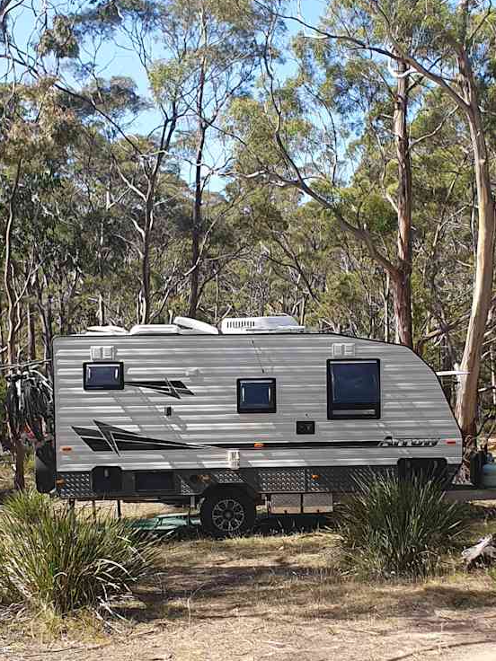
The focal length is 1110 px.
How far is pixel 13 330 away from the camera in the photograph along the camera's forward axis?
3474 cm

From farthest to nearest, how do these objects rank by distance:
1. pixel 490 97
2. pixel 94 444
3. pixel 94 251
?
1. pixel 94 251
2. pixel 490 97
3. pixel 94 444

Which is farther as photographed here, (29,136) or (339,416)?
(29,136)

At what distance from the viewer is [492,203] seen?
1973 cm

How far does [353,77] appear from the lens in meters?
26.4

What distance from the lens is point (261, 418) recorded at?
48.8ft

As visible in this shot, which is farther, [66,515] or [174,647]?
[66,515]

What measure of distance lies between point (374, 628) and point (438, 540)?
2750 millimetres

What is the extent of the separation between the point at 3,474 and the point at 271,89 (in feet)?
37.2

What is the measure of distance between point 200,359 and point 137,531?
3.15 meters

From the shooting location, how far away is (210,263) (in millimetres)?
41170

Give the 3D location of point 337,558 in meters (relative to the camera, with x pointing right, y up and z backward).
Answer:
(0.94, -2.41, -11.58)

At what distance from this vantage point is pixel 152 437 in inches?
586

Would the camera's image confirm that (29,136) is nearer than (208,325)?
No

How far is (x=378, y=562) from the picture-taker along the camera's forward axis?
10811 millimetres

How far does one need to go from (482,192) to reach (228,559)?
9570 mm

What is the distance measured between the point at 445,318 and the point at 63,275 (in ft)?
43.2

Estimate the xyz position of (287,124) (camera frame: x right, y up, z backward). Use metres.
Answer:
(0.93, 4.69, -26.15)

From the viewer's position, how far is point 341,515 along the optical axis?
38.9ft

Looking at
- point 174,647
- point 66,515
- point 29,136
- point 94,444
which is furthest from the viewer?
point 29,136

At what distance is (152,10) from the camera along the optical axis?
99.3ft

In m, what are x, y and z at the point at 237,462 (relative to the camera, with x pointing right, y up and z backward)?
(-0.14, -1.77, -14.82)

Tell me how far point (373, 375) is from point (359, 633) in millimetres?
6766
